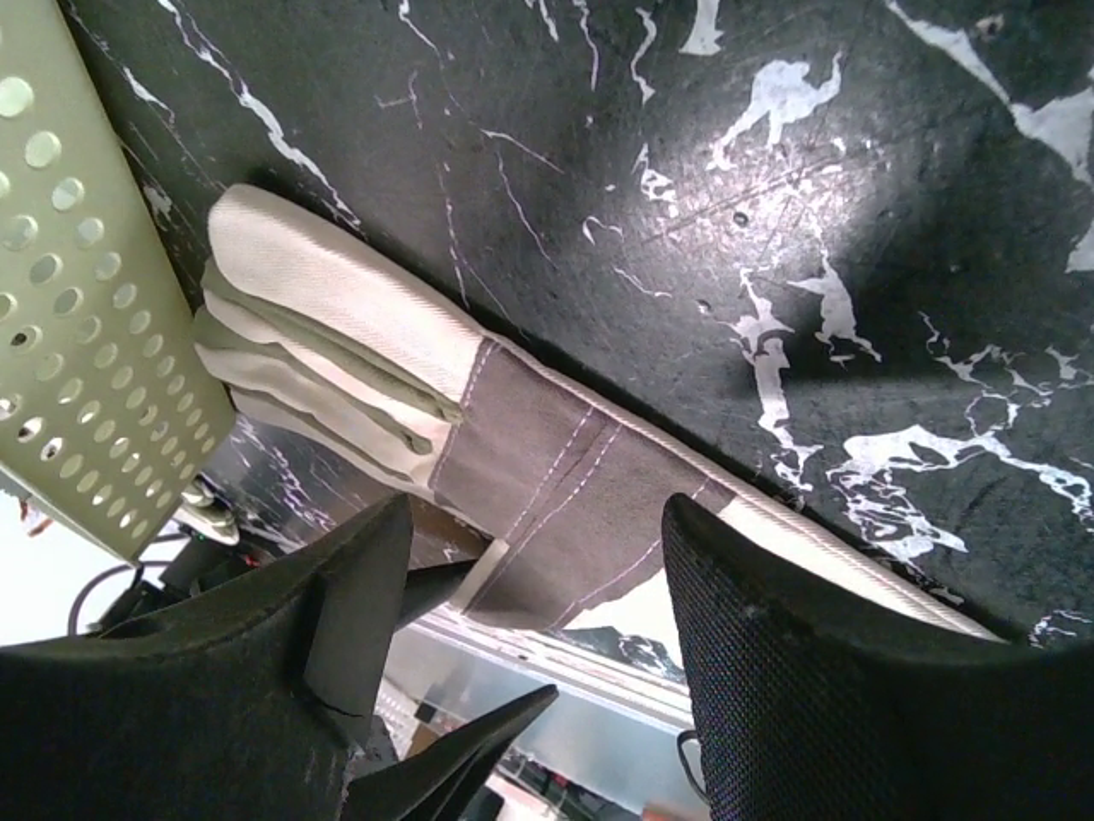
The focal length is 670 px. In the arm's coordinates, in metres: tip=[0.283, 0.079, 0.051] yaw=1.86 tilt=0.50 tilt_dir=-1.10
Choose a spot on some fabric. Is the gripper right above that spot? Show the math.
Fabric: pixel (544, 466)
Where the gripper would land: (601, 402)
Error right in the picture ≈ -0.013 m
Error up in the picture ≈ -0.034 m
Picture right, in the arm's axes = (cos(yaw), sin(yaw)) = (cos(1.86), sin(1.86)) = (-0.285, 0.958)
Picture up, in the arm's axes = (-sin(yaw), cos(yaw)) = (-0.958, -0.285)
Move = error right × picture right + error up × picture up = -0.013 × (-0.285, 0.958) + (-0.034) × (-0.958, -0.285) = (0.036, -0.003) m
Goal = tip + move = (0.283, 0.079) + (0.036, -0.003) = (0.319, 0.076) m
Length of the move = √(0.036² + (-0.003)²) = 0.036 m
Lined up (within 0.02 m)? 0.036 ≥ 0.02, so no
